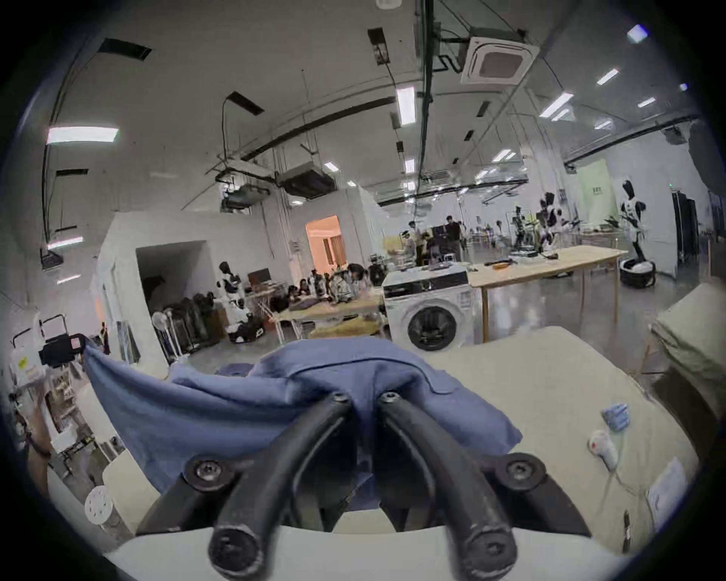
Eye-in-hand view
**How far off is point (267,299) from whoever took this picture? Tell me briefly.**
4.89 meters.

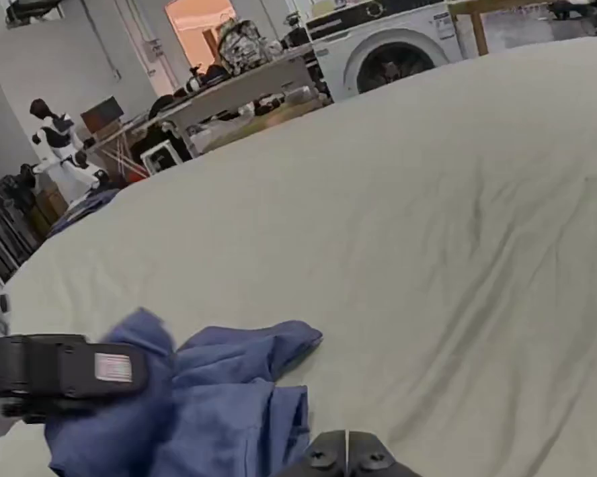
**How far off is point (475,103) from whoever took this picture? Tell me briefly.**
0.66 meters.

